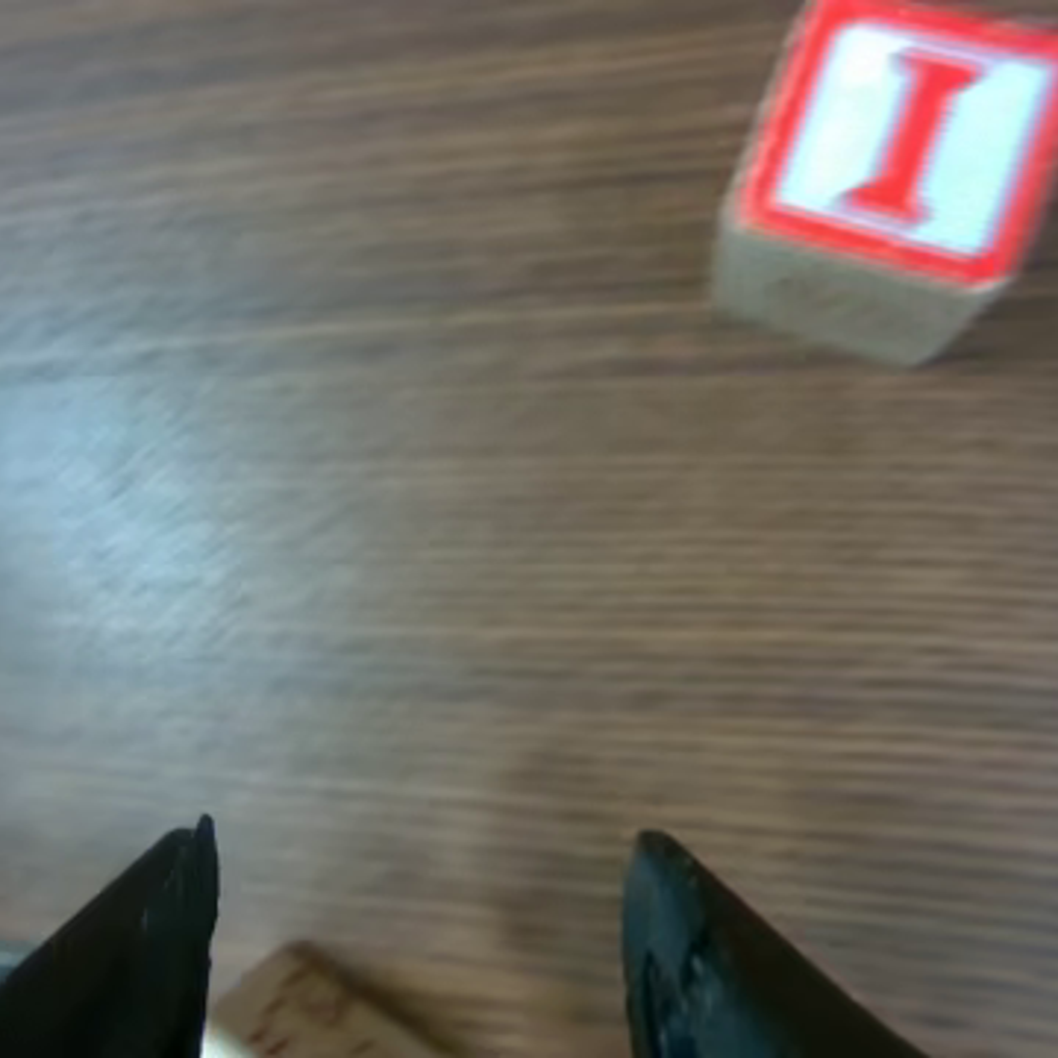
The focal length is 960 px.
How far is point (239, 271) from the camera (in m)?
0.158
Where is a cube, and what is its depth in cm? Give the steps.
Position in the image: (889, 195)
Edges: (759, 123), (1039, 222)
Size in pixels = sqrt((1039 - 759)^2 + (222 - 123)^2) = 297 px
Actual size ≈ 3.2 cm
Depth = focal length * actual size / size in pixels = 960 * 3.2 / 297 = 10.3 cm
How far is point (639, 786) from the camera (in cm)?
13.3
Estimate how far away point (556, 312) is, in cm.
14.4
